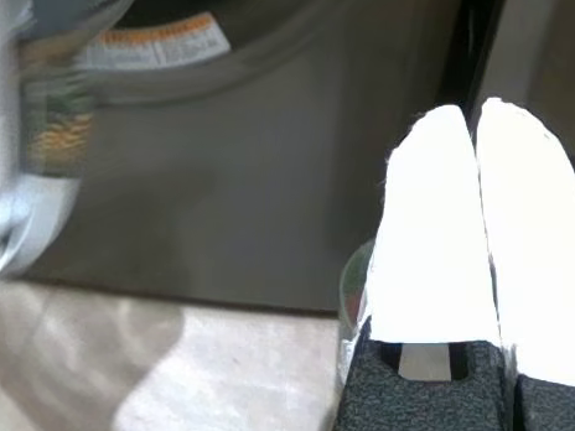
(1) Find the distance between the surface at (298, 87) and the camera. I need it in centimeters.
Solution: ~71.9 cm.
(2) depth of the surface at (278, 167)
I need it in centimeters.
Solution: ~78.7 cm.
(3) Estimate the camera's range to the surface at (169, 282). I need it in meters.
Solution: ~0.917 m.
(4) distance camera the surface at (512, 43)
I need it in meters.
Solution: ~0.651 m.
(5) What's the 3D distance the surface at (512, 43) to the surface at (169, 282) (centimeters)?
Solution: ~46.5 cm.
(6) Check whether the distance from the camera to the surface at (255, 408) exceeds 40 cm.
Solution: Yes.
